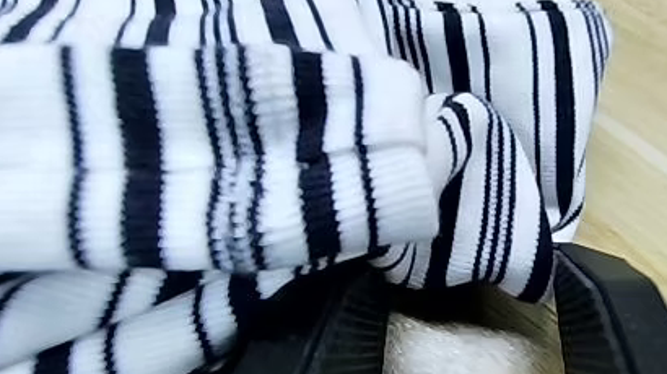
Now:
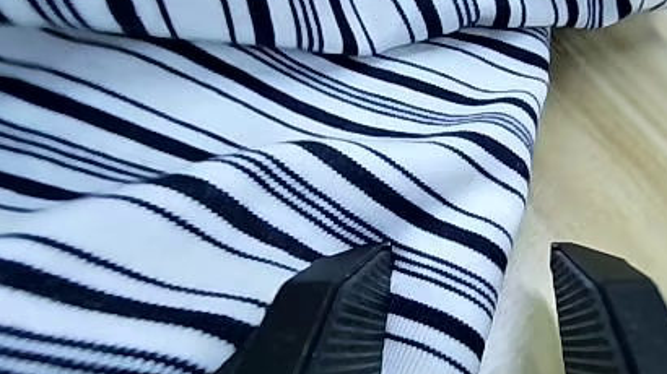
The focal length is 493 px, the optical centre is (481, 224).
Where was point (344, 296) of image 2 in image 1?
on the gripper
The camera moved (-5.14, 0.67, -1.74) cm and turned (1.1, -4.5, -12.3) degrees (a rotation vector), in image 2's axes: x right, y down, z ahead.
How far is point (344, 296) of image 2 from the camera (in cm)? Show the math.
Match in image 1: it moves with the camera, so can't triangulate
Depth ~ 7.2 cm
